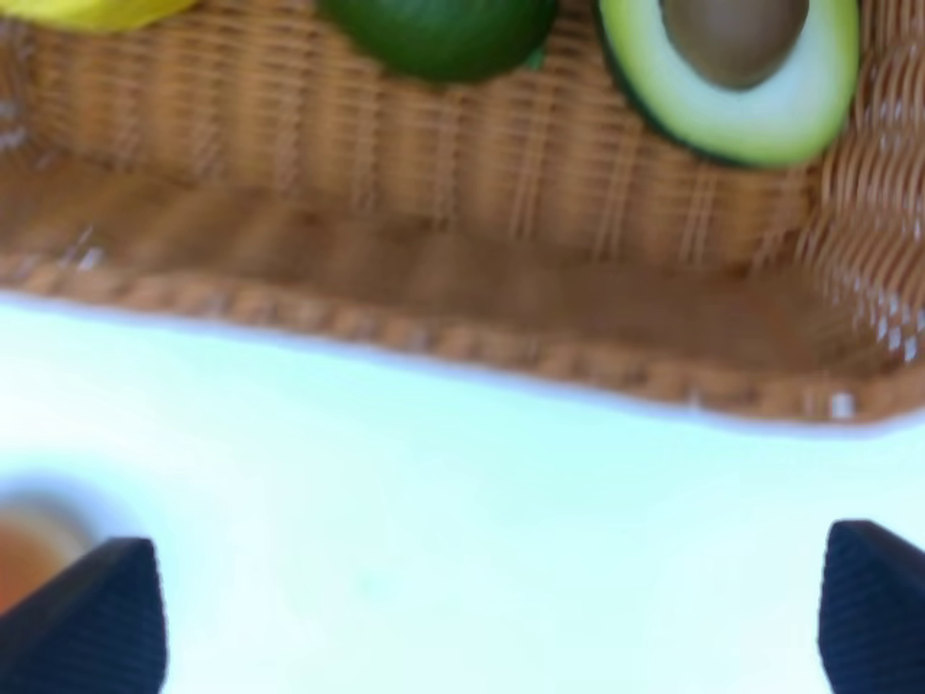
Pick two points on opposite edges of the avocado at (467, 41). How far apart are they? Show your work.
Physical size: about 5.4 cm
Opposite edges: (353, 41), (544, 41)
Apparent size = 544 - 353 = 191 px
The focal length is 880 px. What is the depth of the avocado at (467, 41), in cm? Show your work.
Depth = focal length * physical size / apparent size = 880 * 5.4 / 191 = 24.9 cm
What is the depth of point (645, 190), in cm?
27.9
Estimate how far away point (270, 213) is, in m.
0.274
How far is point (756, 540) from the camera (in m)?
0.320
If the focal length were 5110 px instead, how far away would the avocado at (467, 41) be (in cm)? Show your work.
Depth = focal length * physical size / apparent size = 5110 * 5.4 / 191 = 144.5 cm
